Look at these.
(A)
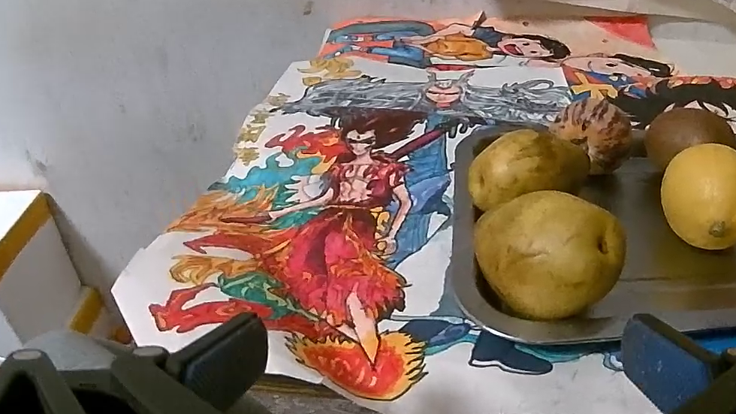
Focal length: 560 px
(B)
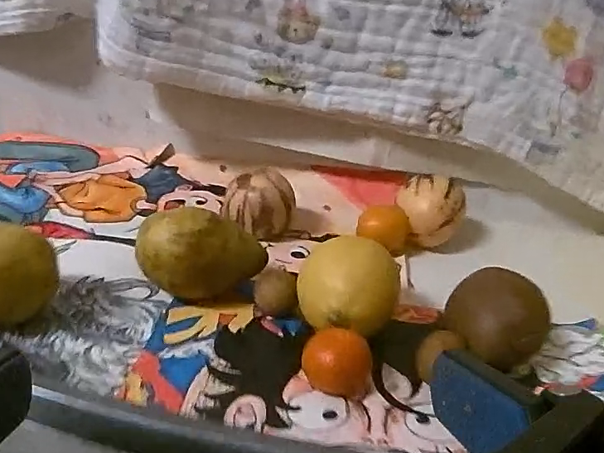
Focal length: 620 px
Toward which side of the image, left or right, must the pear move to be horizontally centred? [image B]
right
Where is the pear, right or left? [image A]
right
